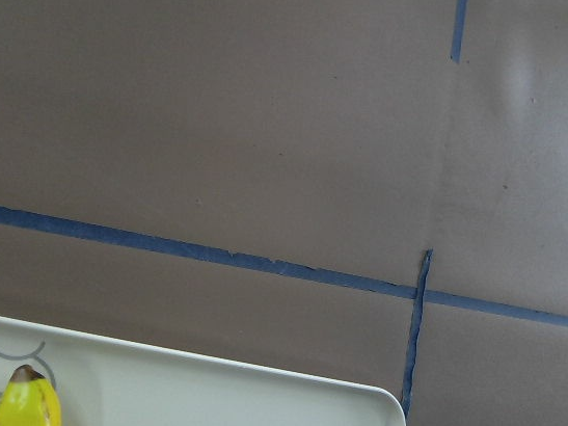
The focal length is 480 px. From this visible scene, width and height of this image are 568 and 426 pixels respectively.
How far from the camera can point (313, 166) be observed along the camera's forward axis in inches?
14.35

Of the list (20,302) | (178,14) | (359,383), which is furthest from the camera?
(359,383)

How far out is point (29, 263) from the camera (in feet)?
0.943

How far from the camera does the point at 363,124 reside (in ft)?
1.260

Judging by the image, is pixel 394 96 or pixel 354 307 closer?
pixel 354 307

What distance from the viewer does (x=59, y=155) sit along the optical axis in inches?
11.70

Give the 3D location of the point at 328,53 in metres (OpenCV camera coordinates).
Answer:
(0.035, -0.123, 0.374)

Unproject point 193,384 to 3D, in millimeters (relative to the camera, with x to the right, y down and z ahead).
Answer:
(-60, 114, 319)

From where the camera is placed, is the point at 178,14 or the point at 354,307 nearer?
the point at 178,14

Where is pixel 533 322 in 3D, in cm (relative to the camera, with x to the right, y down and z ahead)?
(23.2, 10.2, 44.7)

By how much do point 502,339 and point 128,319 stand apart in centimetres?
32.2

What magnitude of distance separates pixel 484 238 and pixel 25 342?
0.364 metres

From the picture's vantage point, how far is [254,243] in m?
0.343

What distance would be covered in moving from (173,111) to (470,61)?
272 millimetres

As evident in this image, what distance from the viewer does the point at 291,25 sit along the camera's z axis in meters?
0.363

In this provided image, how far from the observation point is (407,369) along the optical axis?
0.389m

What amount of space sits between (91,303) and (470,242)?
309mm

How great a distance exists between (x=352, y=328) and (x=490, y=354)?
0.145m

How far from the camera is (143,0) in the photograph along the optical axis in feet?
1.054

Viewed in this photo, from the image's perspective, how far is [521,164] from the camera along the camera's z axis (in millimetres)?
450

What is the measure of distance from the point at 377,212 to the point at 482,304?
134mm

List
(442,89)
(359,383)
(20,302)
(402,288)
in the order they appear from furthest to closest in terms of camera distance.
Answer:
(442,89)
(402,288)
(359,383)
(20,302)

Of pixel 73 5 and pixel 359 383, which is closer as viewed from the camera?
pixel 73 5
